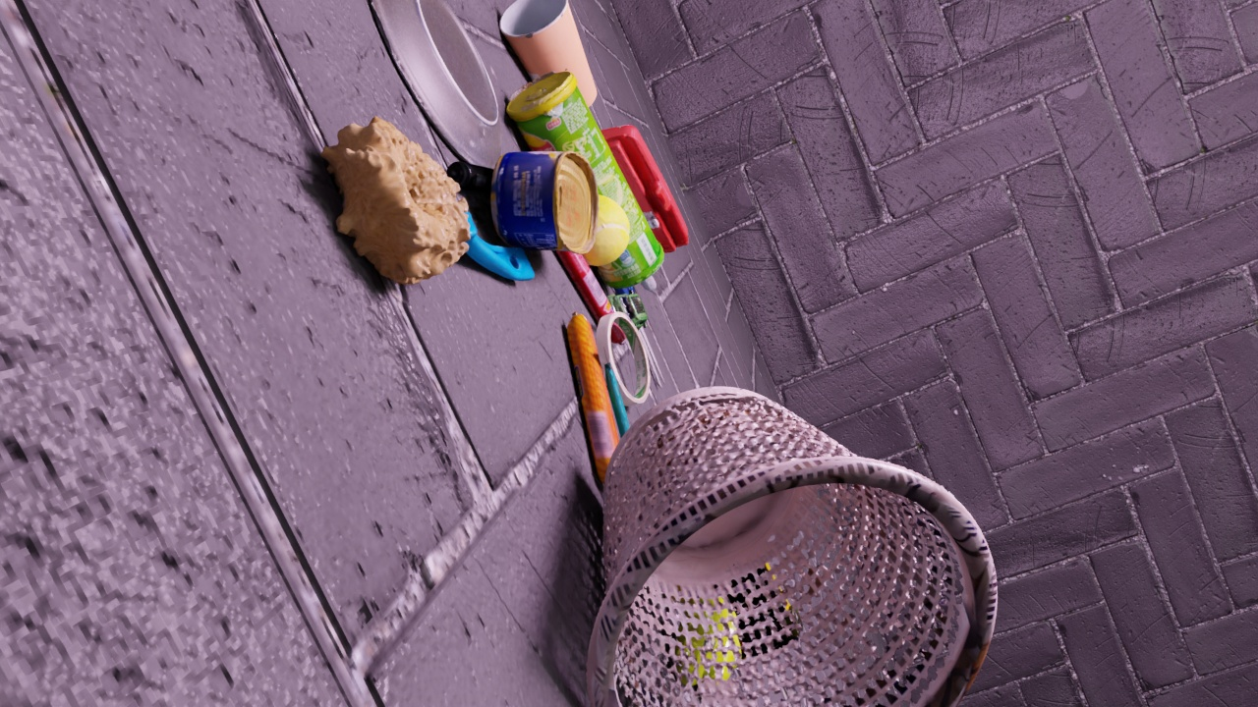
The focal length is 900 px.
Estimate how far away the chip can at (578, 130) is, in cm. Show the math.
Edge pixels: (533, 82), (647, 278)
Actual size across the line of sight ≈ 22.4 cm
Apparent size = √((647 − 533)² + (278 − 82)²) = 227 px
Distance from the camera = focal length × actual size ÷ apparent size = 900 × 22.4 ÷ 227 = 88.8 cm
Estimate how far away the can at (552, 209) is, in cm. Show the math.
Edge pixels: (491, 197), (599, 197)
Actual size across the line of sight ≈ 8.2 cm
Apparent size = 599 − 491 = 108 px
Distance from the camera = focal length × actual size ÷ apparent size = 900 × 8.2 ÷ 108 = 68.3 cm
